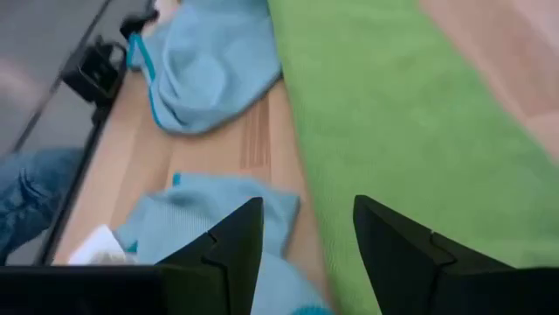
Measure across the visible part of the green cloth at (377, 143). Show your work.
Actual size ≈ 15.0 cm
Endpoints: (304, 160), (507, 115)
Size in the image = √((507 − 304)² + (160 − 115)²) = 208 px
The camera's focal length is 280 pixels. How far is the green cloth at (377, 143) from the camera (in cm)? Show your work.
Distance = focal length × actual size / size in the image = 280 × 15.0 / 208 = 20.2 cm
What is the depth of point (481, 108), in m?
0.207
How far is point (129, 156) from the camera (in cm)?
27.4
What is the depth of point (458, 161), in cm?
19.3
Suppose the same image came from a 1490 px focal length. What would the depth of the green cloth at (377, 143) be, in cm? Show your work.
Distance = focal length × actual size / size in the image = 1490 × 15.0 / 208 = 107.5 cm
